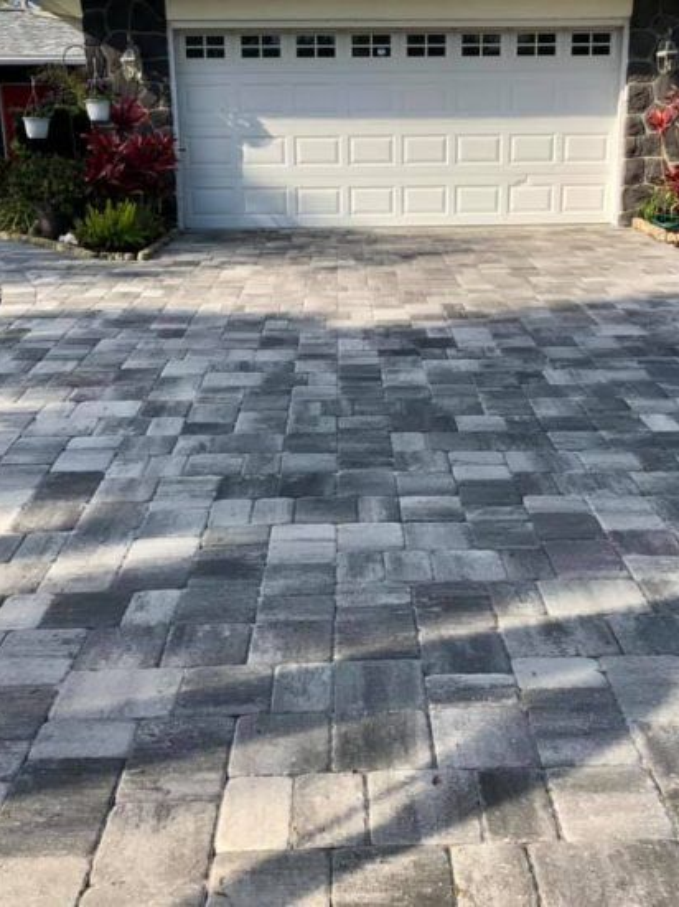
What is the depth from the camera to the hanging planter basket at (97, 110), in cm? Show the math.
Edge pixels: (100, 97), (100, 123)
Actual span across the line of sight ≈ 27.9 cm
Span in the image = 123 - 97 = 26 px
Focal length ≈ 990 px
Distance from the camera = focal length · actual span / span in the image = 990 · 27.9 / 26 = 1062.3 cm
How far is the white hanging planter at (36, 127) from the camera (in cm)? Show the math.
Edge pixels: (22, 122), (50, 122)
Actual span across the line of sight ≈ 31.7 cm
Span in the image = 50 - 22 = 28 px
Distance from the camera = focal length · actual span / span in the image = 990 · 31.7 / 28 = 1120.8 cm
